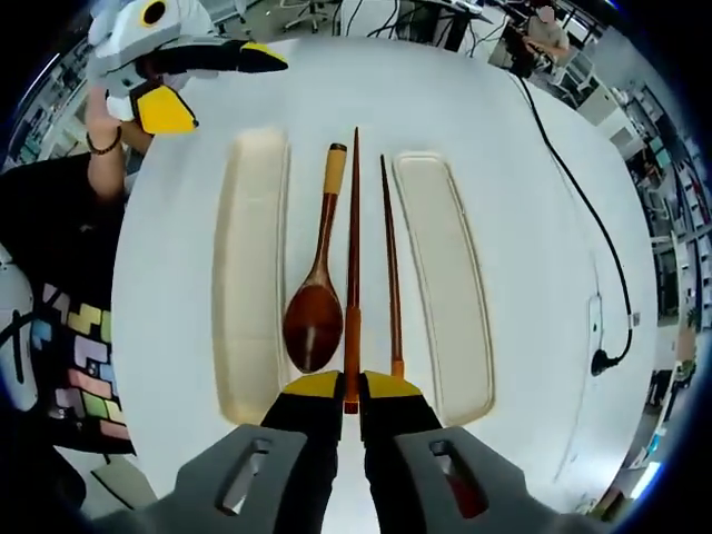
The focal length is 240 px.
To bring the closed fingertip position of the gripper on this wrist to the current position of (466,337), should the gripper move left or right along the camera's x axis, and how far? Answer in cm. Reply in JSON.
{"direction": "right", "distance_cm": 7.7}

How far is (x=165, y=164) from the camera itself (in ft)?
0.596

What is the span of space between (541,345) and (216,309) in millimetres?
293

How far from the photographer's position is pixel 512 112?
22.9cm

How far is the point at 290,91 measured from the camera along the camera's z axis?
8.12 inches

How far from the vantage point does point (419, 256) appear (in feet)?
0.569

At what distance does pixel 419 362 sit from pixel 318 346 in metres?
0.076

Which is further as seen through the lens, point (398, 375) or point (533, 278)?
point (533, 278)

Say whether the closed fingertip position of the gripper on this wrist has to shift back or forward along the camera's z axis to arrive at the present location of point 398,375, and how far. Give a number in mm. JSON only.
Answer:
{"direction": "forward", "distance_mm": 27}

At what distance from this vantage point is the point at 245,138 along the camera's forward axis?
0.188 m

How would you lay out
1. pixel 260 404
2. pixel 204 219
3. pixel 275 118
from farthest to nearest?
pixel 275 118, pixel 204 219, pixel 260 404

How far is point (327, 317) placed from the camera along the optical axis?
0.489 feet

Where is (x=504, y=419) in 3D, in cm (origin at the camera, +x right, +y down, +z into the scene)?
(14.0, 14.4, 14.9)

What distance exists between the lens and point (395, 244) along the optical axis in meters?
0.175

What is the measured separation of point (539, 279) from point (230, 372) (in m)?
0.285

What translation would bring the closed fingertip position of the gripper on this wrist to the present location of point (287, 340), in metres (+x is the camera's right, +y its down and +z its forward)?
(-0.055, -0.006, 0.016)

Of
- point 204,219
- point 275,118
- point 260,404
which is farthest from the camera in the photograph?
point 275,118

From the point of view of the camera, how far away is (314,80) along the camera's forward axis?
0.212 metres

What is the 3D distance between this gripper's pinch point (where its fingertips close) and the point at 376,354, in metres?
0.032

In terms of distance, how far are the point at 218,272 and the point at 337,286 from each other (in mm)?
95

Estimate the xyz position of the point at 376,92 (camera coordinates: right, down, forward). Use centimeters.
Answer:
(2.5, -19.5, 21.1)

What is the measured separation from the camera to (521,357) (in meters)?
0.162

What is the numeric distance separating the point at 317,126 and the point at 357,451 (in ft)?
0.942

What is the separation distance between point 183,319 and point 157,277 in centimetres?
5.1

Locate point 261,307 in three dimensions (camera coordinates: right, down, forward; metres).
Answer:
(-0.067, 0.030, 0.159)

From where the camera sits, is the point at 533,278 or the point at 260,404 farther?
the point at 533,278
